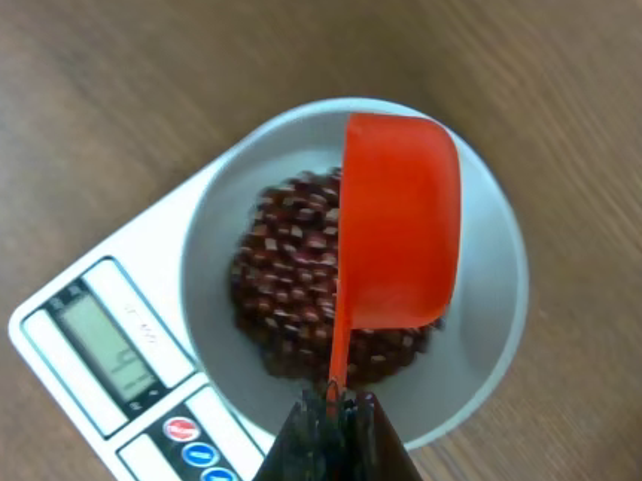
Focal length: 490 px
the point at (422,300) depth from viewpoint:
0.11 metres.
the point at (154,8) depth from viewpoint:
0.26 metres.
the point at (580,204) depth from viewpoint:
0.26 metres.
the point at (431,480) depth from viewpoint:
0.25 metres.
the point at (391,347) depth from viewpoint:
0.20 metres.
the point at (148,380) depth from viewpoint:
0.23 metres.
